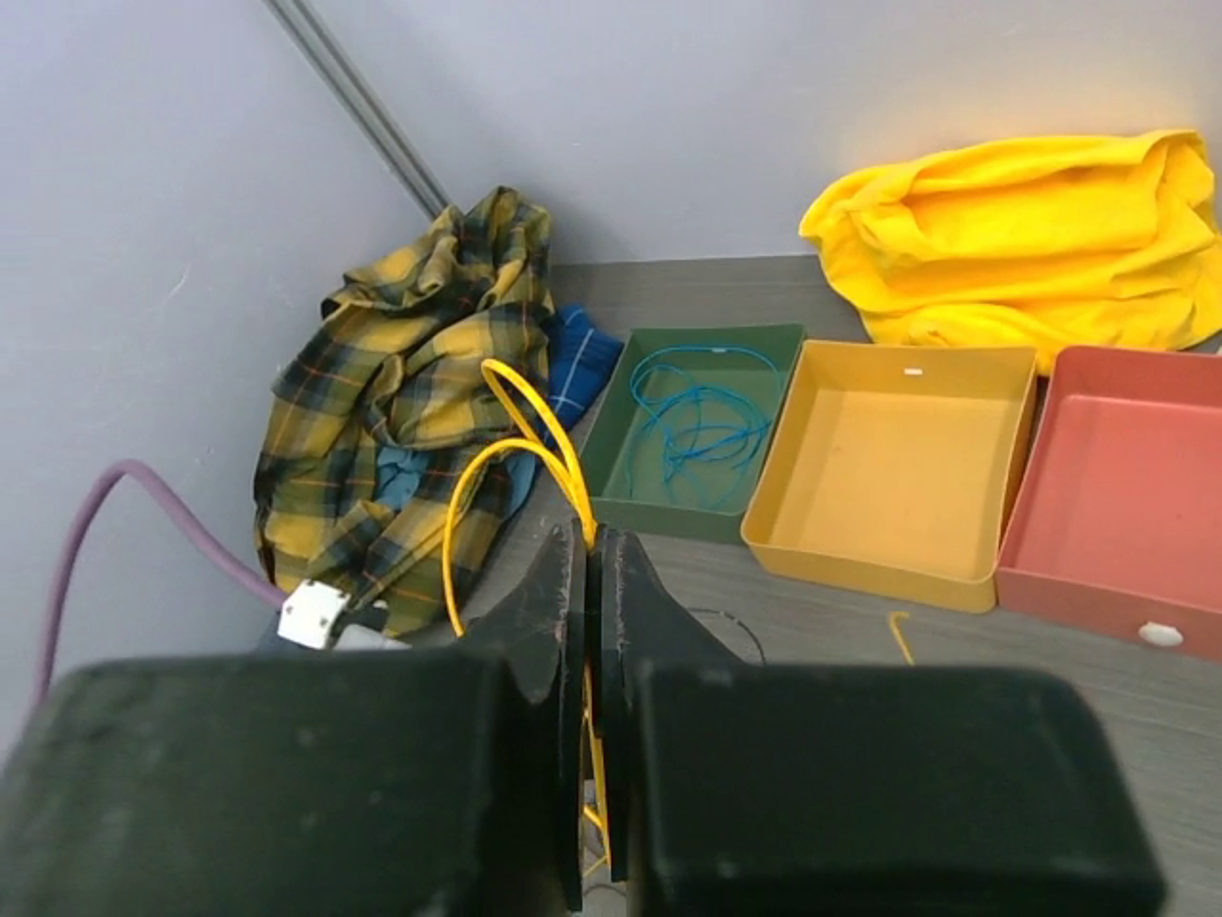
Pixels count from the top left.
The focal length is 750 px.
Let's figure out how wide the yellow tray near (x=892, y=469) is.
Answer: 18.7 centimeters.
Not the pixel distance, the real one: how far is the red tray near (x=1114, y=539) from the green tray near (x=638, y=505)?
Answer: 35.2 centimeters.
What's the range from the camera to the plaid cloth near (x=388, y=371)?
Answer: 73.4 centimeters.
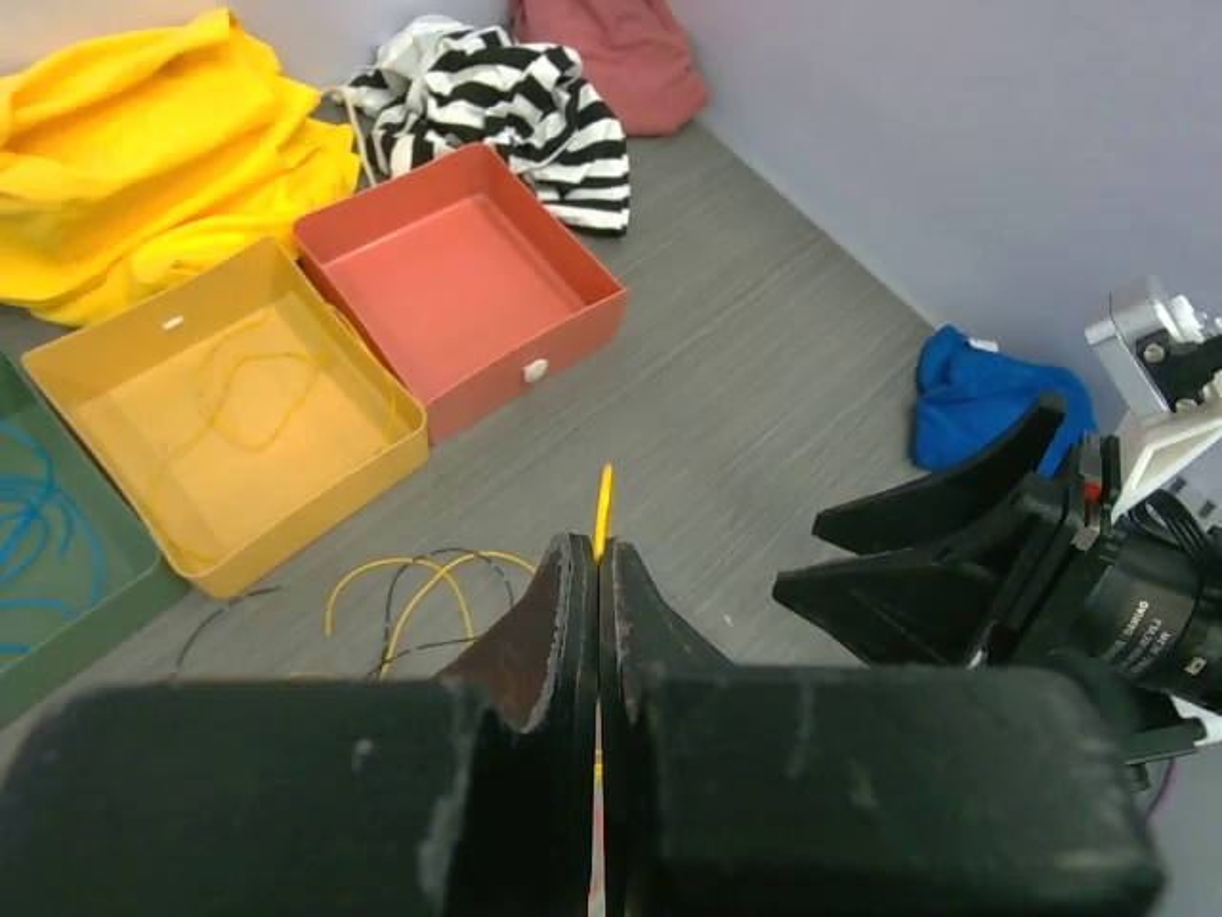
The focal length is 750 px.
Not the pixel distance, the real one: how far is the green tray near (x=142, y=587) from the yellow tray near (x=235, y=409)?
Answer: 15.8 centimeters.
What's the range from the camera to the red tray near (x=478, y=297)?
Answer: 63.1 centimeters.
